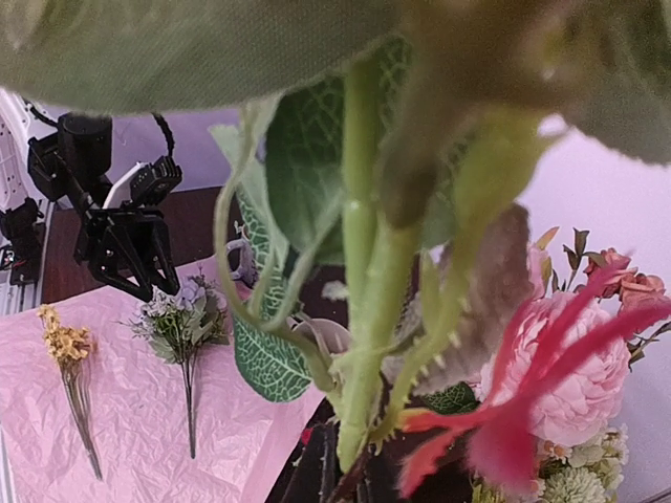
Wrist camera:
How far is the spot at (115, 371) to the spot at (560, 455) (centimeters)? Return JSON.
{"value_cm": 59.6}
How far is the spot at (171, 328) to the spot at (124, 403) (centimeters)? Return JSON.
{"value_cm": 14.6}
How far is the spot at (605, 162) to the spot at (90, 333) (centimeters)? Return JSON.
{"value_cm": 84.0}
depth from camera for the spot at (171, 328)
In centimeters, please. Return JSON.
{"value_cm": 49.4}
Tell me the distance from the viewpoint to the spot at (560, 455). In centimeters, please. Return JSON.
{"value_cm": 21.2}
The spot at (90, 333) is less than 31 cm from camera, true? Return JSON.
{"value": false}
